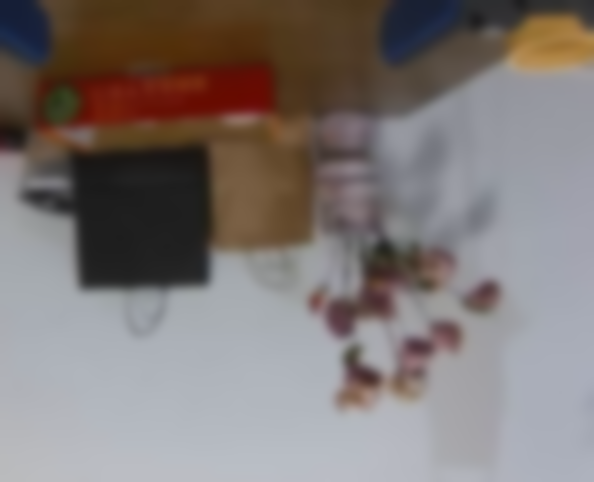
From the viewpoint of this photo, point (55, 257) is 39.2 in away.
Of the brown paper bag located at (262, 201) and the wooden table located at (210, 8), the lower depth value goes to the wooden table.
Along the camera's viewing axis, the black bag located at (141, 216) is 36.2 in out.
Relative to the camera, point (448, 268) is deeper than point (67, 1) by 20.4 in.
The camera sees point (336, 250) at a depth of 43.0 in.
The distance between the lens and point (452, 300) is 44.9 in.
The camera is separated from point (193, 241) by 37.1 in.
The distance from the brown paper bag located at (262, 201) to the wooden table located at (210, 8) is 22.7 in.
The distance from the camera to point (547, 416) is 47.7 in.
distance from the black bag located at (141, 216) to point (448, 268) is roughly 22.3 in
